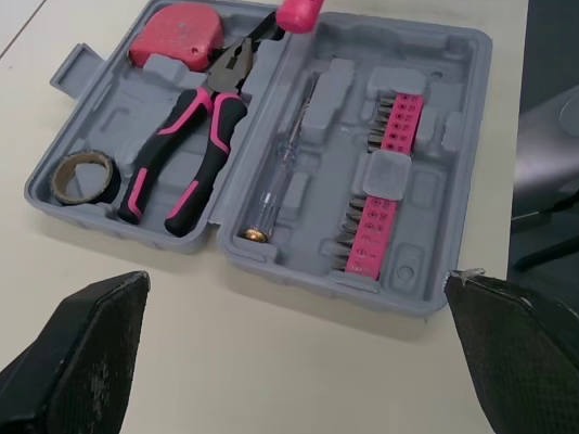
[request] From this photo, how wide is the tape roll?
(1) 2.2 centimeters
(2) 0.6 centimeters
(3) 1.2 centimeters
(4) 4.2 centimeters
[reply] 4
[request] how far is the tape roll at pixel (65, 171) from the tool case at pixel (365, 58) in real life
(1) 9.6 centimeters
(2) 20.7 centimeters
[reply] 2
